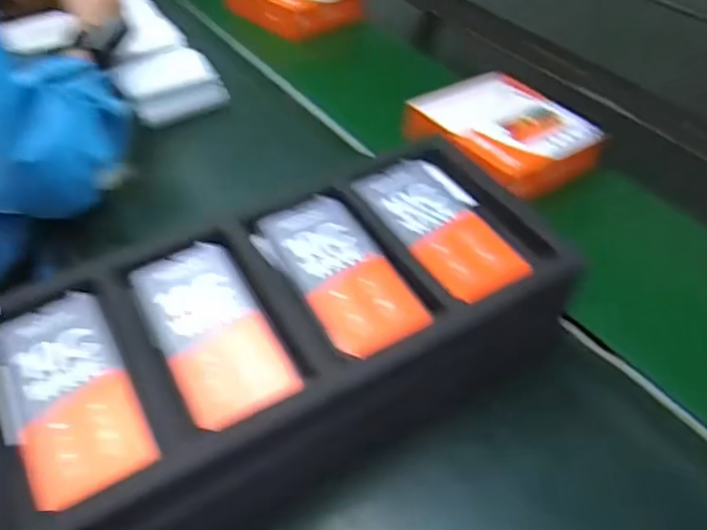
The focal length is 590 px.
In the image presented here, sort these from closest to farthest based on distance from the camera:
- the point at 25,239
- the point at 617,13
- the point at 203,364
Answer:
1. the point at 203,364
2. the point at 25,239
3. the point at 617,13

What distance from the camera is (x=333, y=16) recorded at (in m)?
1.062

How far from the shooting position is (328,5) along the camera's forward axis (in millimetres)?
1071

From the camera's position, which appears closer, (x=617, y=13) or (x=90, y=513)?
(x=90, y=513)

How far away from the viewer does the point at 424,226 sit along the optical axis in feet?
1.773

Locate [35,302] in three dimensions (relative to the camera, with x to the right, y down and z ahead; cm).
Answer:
(-26.2, 3.1, 47.4)

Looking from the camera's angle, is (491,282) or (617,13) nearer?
(491,282)

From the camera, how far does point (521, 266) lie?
0.507 meters

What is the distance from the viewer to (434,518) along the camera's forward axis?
48.5 cm

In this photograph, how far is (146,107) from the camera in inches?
31.64

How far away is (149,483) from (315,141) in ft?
1.833

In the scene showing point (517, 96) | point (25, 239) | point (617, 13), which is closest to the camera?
point (25, 239)

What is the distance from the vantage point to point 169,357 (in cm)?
44.2

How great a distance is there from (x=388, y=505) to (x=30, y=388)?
29.2 centimetres

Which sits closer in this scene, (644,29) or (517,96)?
(517,96)

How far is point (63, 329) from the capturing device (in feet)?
1.504

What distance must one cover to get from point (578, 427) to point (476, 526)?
128mm

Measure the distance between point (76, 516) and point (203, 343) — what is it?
14.2cm

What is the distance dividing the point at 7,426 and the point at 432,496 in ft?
1.093

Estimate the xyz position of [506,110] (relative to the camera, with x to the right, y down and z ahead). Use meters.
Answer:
(0.214, -0.216, 0.827)

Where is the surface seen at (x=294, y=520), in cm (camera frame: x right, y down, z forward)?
(-4.7, 20.2, 46.1)

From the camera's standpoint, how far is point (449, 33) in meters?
1.402

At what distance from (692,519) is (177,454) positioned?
0.399 m
